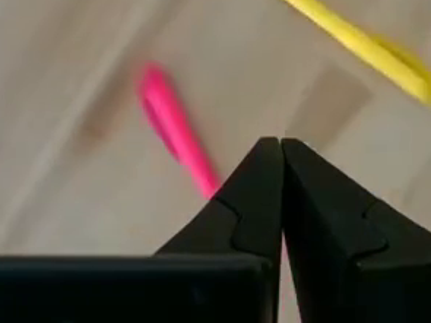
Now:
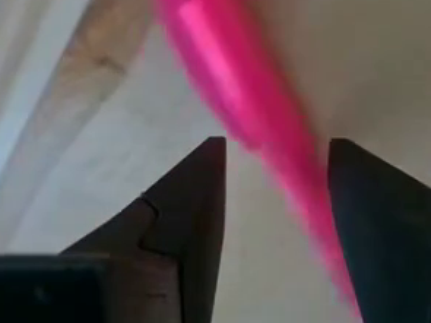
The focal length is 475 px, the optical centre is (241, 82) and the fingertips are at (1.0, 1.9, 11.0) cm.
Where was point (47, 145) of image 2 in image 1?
[62, 175]
